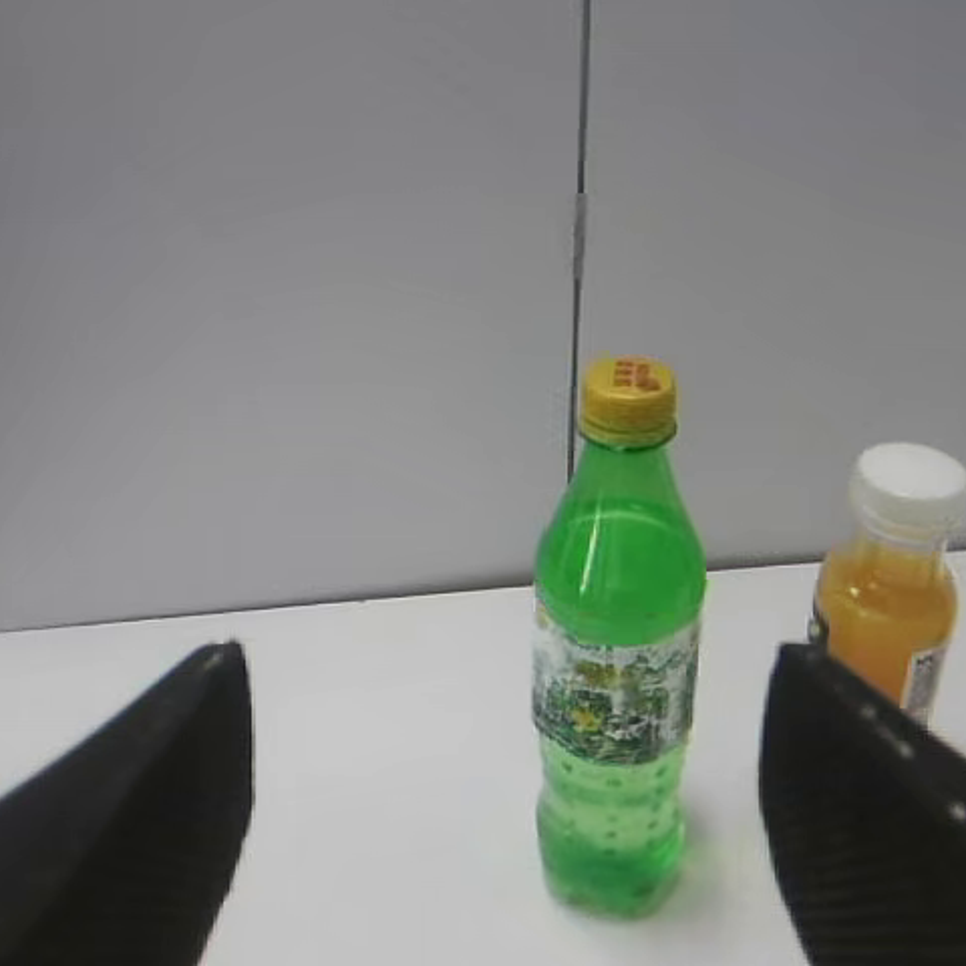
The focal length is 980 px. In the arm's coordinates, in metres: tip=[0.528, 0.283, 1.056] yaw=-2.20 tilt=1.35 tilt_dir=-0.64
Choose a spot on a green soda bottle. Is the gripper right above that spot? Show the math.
Green soda bottle: pixel (620, 663)
Going straight down, the gripper lands: below the image
Offset right in the image ≈ 0.050 m
Offset up in the image ≈ 0.166 m
Image right, in the arm's axes = (cos(yaw), sin(yaw)) = (cos(-2.20), sin(-2.20)) = (-0.589, -0.808)
Image up, in the arm's axes = (-sin(yaw), cos(yaw)) = (0.808, -0.589)
Move = offset right · image right + offset up · image up = 0.050 · (-0.589, -0.808) + 0.166 · (0.808, -0.589) = (0.105, -0.138) m
Goal = tip + move = (0.528, 0.283) + (0.105, -0.138) = (0.633, 0.145) m
Length of the move = √(0.105² + (-0.138)²) = 0.173 m
Lined up (within 0.02 m)? 0.173 ≥ 0.02, so no
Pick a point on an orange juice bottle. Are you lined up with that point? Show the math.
Orange juice bottle: pixel (888, 582)
Going straight down, the gripper lands: below the image
Offset right in the image ≈ 0.156 m
Offset up in the image ≈ 0.212 m
Image right, in the arm's axes = (cos(yaw), sin(yaw)) = (cos(-2.20), sin(-2.20)) = (-0.589, -0.808)
Image up, in the arm's axes = (-sin(yaw), cos(yaw)) = (0.808, -0.589)
Move = offset right · image right + offset up · image up = 0.156 · (-0.589, -0.808) + 0.212 · (0.808, -0.589) = (0.079, -0.251) m
Goal = tip + move = (0.528, 0.283) + (0.079, -0.251) = (0.607, 0.032) m
Length of the move = √(0.079² + (-0.251)²) = 0.263 m
Lined up (within 0.02 m)? 0.263 ≥ 0.02, so no
